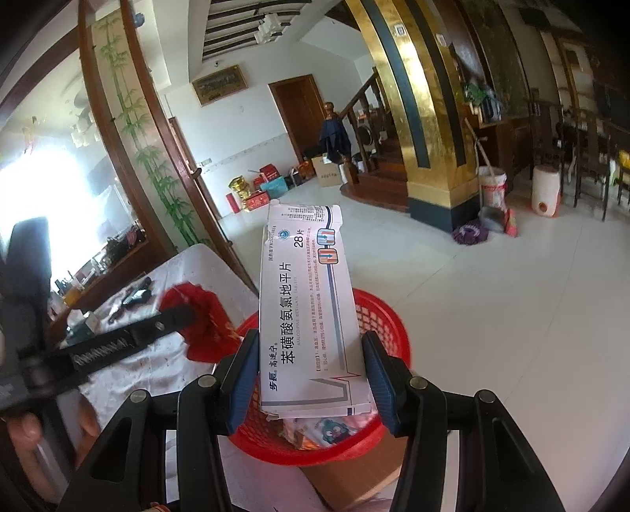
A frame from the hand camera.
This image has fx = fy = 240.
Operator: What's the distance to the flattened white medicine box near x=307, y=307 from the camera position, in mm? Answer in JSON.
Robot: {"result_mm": 129}
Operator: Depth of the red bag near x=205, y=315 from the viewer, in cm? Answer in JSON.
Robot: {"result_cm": 18.0}
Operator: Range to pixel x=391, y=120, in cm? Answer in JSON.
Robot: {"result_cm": 260.7}
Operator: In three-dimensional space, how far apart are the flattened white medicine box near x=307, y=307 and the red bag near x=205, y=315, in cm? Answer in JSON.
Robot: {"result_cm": 9.8}
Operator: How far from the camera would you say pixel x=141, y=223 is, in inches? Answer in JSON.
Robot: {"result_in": 33.1}
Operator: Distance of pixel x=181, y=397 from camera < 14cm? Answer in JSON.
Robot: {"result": true}
